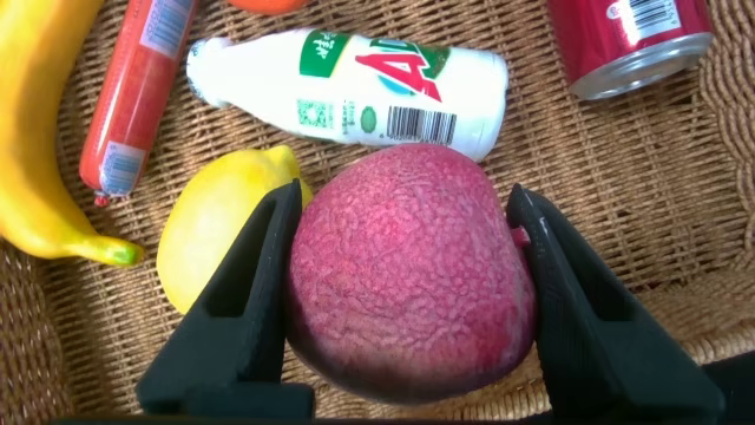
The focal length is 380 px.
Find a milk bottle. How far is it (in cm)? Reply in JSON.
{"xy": [353, 87], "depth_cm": 16.2}
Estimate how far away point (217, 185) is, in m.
0.160
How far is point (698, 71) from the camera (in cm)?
19.6
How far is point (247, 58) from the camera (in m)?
0.172
